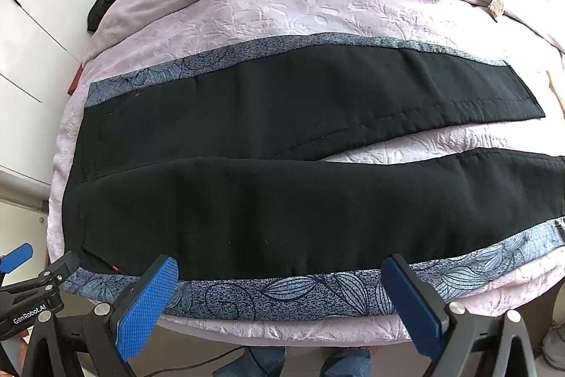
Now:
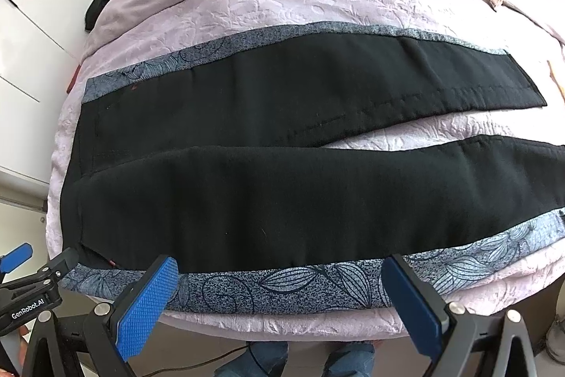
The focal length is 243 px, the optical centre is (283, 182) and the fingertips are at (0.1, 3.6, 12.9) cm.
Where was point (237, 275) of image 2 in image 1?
[239, 283]
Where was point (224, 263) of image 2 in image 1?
[227, 271]
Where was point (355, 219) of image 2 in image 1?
[355, 230]
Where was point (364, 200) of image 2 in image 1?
[364, 212]
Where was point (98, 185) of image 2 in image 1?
[100, 190]
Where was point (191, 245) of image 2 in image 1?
[195, 253]
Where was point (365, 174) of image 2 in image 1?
[366, 187]
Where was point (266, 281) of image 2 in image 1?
[268, 289]
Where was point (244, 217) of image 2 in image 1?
[248, 227]
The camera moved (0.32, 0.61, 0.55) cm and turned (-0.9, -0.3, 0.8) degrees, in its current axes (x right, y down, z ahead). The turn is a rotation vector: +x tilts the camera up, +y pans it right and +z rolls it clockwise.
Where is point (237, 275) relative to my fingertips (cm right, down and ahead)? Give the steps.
In image 1: (239, 283)
Lens distortion: small
Corrected for the turn = (239, 283) rotated by (0.9, 0.3, -0.8) degrees = (242, 279)
Parallax in x = 242 − 237 = 5 px, too small to triangulate
Depth by eye ≈ 19.0 cm
Right of the camera ≈ -3.8 cm
Down from the camera ≈ 7.7 cm
From the fingertips = (right, down, depth) − fingertips = (-3.8, 7.7, 19.0) − (0.1, 3.6, 12.9) = (-3.9, 4.1, 6.1) cm
Between the fingers? no
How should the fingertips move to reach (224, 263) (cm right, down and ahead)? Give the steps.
In image 1: (227, 271)
Lens distortion: small
Corrected for the turn = (227, 271) rotated by (0.9, 0.3, -0.8) degrees = (230, 267)
Parallax in x = 230 − 224 = 6 px, too small to triangulate
Depth by eye ≈ 19.3 cm
Right of the camera ≈ -5.0 cm
Down from the camera ≈ 6.8 cm
From the fingertips = (right, down, depth) − fingertips = (-5.0, 6.8, 19.3) − (0.1, 3.6, 12.9) = (-5.1, 3.2, 6.4) cm
Between the fingers? no
